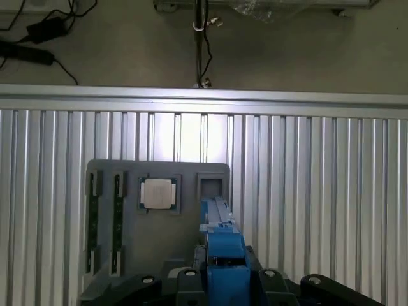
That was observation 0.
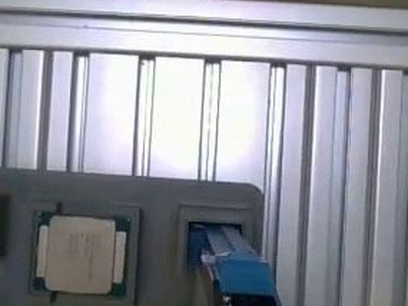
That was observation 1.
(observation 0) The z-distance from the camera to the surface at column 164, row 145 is 372mm.
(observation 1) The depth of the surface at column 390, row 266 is 334mm.
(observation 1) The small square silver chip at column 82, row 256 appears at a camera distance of 309mm.
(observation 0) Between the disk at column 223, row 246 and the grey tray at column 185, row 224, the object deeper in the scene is the grey tray.
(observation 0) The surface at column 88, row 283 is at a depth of 354mm.
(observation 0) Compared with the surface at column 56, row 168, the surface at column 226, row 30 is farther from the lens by 854mm.
